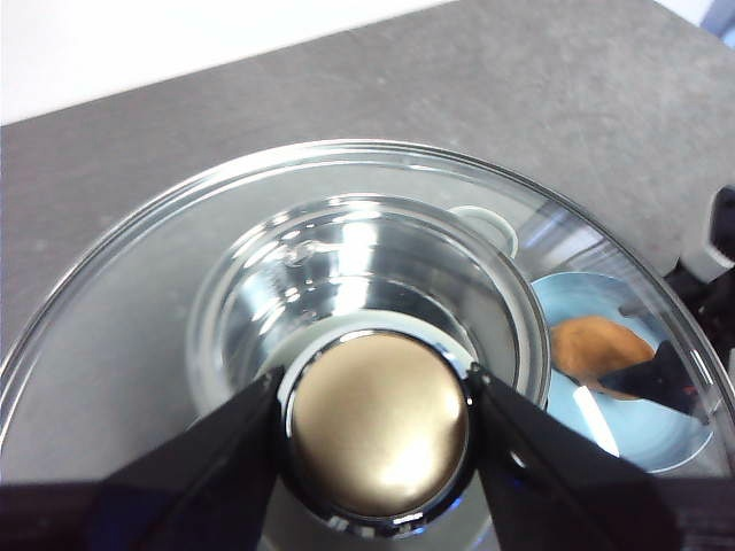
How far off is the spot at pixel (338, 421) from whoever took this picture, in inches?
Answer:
4.1
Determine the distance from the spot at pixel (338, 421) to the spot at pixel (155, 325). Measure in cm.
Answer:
12.2
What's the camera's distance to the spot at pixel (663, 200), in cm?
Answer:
63.3
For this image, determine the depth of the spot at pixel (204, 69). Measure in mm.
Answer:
731
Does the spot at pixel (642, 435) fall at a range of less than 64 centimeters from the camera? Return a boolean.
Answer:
true
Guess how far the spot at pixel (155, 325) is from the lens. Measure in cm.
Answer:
19.8
